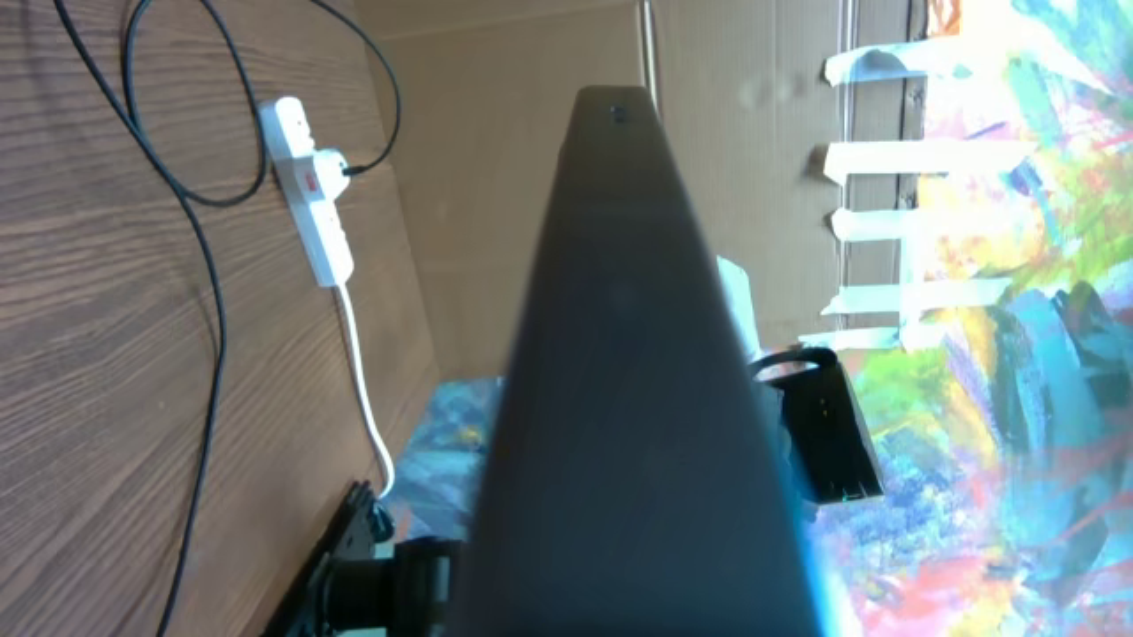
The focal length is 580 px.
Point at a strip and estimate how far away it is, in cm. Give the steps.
Pixel: (942, 156)
Opposite edges: (825, 165), (1033, 149)
Size in pixels = sqrt((1033 - 825)^2 + (165 - 149)^2) = 209 px
True size ≈ 33.3 cm
Depth = focal length * true size / size in pixels = 580 * 33.3 / 209 = 92.4 cm
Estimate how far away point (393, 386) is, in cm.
85.2
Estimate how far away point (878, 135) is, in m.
0.925
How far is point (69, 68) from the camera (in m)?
0.373
